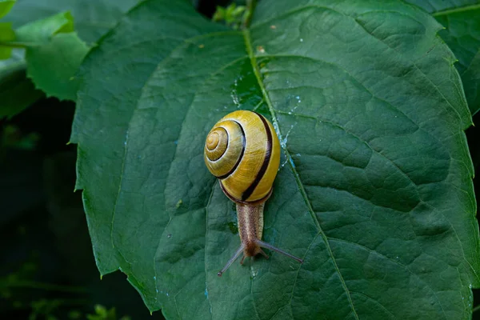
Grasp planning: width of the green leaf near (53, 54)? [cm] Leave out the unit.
2.2
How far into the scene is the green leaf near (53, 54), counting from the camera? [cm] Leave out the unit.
18.2
